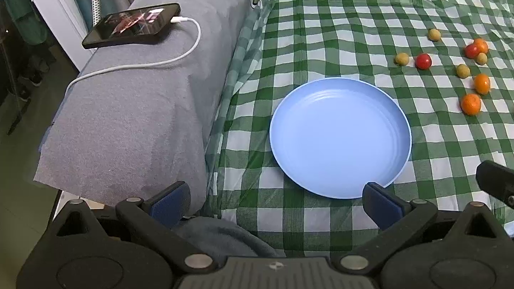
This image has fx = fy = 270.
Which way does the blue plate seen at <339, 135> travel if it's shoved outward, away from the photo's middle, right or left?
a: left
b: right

b

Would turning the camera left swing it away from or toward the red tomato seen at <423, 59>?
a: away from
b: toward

a

